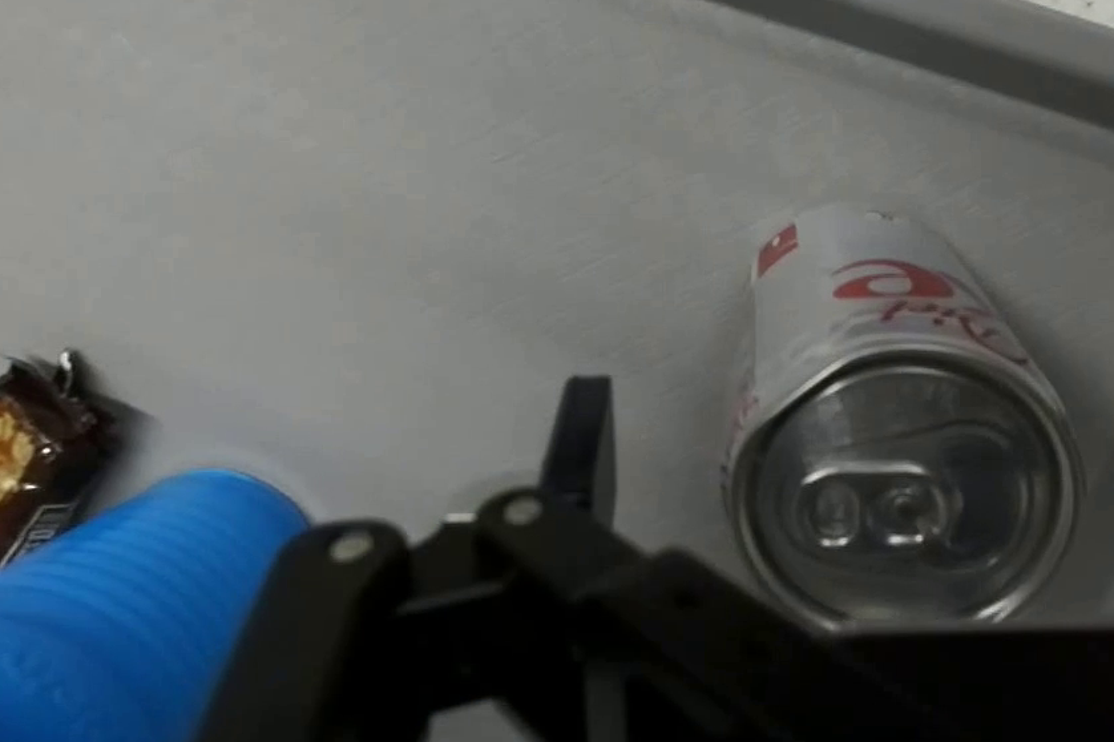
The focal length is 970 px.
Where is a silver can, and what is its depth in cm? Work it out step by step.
Pixel: (899, 472)
Opposite edges: (736, 401), (1078, 452)
Apparent size = sqrt((1078 - 736)^2 + (452 - 401)^2) = 346 px
True size: about 5.2 cm
Distance from the camera = focal length * true size / apparent size = 970 * 5.2 / 346 = 14.6 cm
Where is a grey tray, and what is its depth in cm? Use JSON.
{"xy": [331, 146], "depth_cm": 24.9}
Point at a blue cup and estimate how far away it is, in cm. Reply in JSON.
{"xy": [53, 668], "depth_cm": 18.7}
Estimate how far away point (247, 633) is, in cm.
9.2
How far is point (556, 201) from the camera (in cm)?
24.8
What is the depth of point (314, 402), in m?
0.27
